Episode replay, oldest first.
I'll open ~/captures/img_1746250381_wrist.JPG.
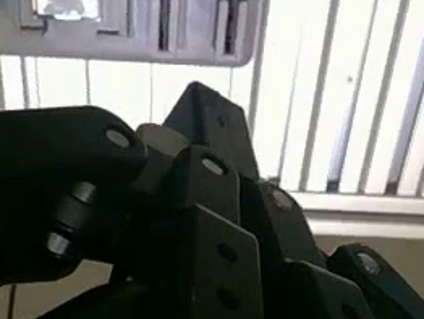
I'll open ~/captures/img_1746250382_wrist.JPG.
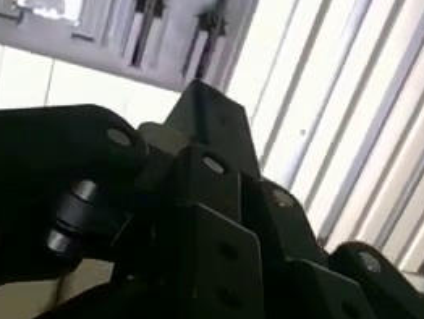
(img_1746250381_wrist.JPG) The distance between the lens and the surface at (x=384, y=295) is 109mm.
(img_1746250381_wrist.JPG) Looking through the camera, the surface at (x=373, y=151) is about 419mm away.
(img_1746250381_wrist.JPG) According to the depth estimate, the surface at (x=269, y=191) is 127mm from the camera.
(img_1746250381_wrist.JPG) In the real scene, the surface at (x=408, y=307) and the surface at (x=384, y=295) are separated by 4mm, point to point.
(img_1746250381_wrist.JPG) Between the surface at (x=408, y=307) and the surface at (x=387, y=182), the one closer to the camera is the surface at (x=408, y=307).
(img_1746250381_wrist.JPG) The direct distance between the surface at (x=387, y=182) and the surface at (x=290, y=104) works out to 92mm.
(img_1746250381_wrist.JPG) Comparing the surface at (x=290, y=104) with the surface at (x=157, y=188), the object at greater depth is the surface at (x=290, y=104).
